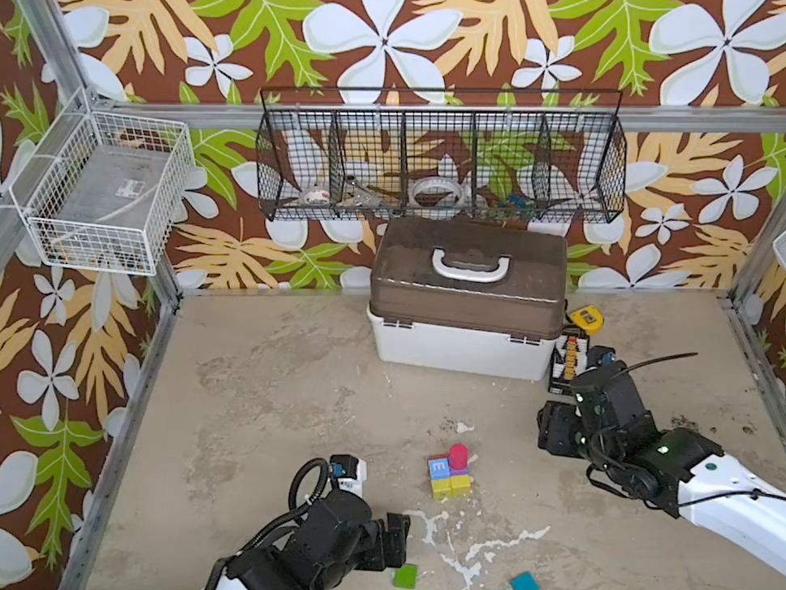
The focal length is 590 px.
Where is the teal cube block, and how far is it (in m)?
(525, 586), 0.863 m
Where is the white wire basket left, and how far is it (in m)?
(110, 192), 0.873 m
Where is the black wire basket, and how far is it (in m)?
(406, 155), 0.985 m
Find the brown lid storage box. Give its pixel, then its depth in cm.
(451, 297), 93.9 cm
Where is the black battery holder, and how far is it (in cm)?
(570, 357), 110.3 cm
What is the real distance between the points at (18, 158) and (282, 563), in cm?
64.4
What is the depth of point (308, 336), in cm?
116.5
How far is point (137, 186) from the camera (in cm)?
87.9
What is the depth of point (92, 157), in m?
0.926
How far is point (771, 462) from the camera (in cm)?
99.3
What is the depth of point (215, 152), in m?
1.013
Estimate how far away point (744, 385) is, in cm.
108.9
